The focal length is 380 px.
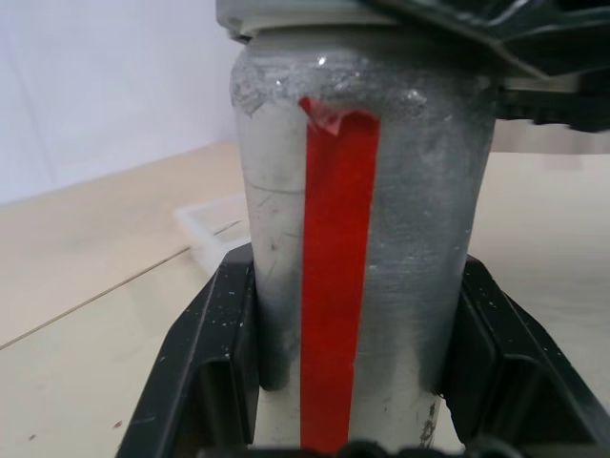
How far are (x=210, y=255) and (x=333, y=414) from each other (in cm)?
21.1

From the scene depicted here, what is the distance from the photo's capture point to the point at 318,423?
73 mm

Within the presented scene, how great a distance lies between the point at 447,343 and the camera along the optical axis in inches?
2.84

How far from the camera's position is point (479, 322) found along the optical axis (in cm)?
6.4

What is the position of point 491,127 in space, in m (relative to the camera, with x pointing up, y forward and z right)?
(0.017, 0.060, 0.030)

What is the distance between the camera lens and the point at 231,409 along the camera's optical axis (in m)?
0.062

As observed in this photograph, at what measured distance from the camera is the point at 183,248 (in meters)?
0.339

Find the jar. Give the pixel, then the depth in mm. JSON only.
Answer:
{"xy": [362, 239], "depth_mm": 58}

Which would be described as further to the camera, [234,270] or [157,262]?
[157,262]

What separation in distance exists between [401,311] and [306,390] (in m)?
0.025

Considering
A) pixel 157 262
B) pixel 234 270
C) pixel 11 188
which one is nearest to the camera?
pixel 234 270

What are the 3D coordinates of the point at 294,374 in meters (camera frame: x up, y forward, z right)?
(-0.027, 0.071, -0.002)

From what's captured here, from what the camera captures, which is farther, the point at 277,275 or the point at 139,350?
the point at 139,350

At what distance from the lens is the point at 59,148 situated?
582 millimetres

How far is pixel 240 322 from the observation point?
0.063 meters

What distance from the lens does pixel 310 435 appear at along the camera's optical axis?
76 millimetres

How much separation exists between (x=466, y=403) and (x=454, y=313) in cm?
1.6
